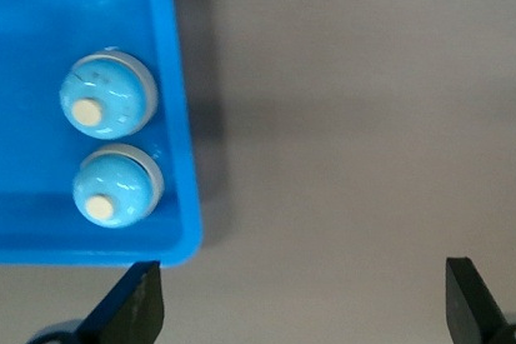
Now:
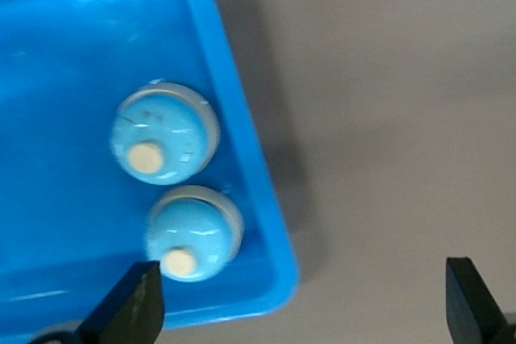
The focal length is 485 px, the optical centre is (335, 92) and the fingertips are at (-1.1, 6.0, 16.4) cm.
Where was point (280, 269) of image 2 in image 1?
[187, 231]
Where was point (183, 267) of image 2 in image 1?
[102, 212]
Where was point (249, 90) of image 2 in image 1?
[189, 72]
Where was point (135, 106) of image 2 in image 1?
[87, 67]
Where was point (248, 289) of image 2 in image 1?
[155, 243]
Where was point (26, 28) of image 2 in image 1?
out of view
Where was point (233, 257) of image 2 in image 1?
[148, 213]
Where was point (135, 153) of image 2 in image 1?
[79, 106]
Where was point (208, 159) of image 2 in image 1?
[142, 124]
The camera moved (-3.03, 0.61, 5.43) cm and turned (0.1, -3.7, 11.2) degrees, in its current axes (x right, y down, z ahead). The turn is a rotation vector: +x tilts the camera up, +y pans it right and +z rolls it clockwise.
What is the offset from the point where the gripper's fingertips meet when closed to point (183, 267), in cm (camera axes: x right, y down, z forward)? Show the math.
Match in image 1: (102, 212)
Lens distortion: small
Without the rotation = (102, 212) rotated by (-0.1, 3.7, -11.2) degrees = (166, 249)
Disparity in y = 249 - 267 = -18 px
Pixels from centre = 249 - 92 = 157 px
Depth = (focal length × move down - pixels from centre × move ahead) / disparity = (485 × 0.61 - 157 × 5.43) / (-18) = (295.85 - 852.51) / (-18) = -556.66 / (-18) = 30.9 cm
Right of the camera = (x - centre x) × depth / focal length = (183 - 335) × 30.9 / 485 = -9.7 cm
Down from the camera = (y - centre y) × depth / focal length = (267 - 92) × 30.9 / 485 = 11.1 cm
Offset = (right, down, depth) - fingertips = (-9.7, 11.1, 30.9) - (-1.1, 6.0, 16.4) = (-8.6, 5.1, 14.5) cm
Would closing now pinch that exact spot? no
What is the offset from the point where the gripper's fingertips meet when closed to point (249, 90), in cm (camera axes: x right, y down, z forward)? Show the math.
Match in image 1: (189, 72)
Lens distortion: small
Without the rotation = (189, 72) rotated by (-0.1, 3.7, -11.2) degrees = (221, 98)
Disparity in x = 221 - 249 = -28 px
Pixels from centre = 221 - 335 = -114 px
Depth = (focal length × move right - pixels from centre × move ahead) / disparity = (485 × (-3.03) - (-114) × 5.43) / (-28) = (-1469.55 - (-619.02)) / (-28) = -850.53 / (-28) = 30.4 cm
Right of the camera = (x - centre x) × depth / focal length = (249 - 335) × 30.4 / 485 = -5.4 cm
Down from the camera = (y - centre y) × depth / focal length = (90 - 92) × 30.4 / 485 = -0.1 cm
Offset = (right, down, depth) - fingertips = (-5.4, -0.1, 30.4) - (-1.1, 6.0, 16.4) = (-4.3, -6.1, 14.0) cm
Would closing now pinch that exact spot? no
